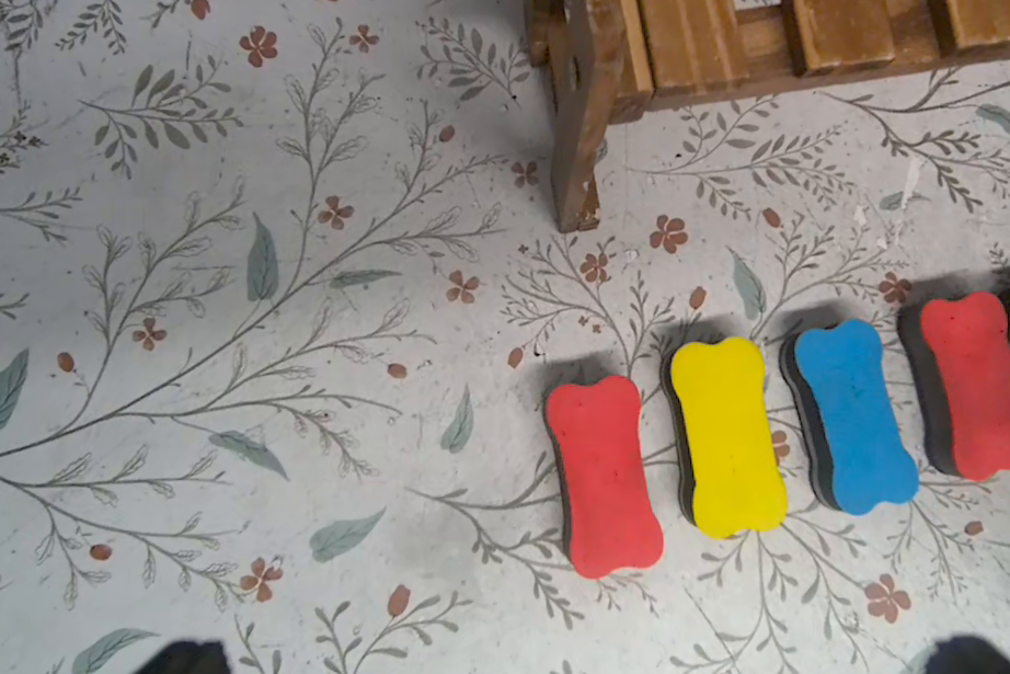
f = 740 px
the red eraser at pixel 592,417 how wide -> 3 cm
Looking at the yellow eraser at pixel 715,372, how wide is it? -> 3 cm
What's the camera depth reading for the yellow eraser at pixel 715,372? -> 30 cm
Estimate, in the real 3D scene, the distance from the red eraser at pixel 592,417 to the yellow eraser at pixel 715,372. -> 5 cm
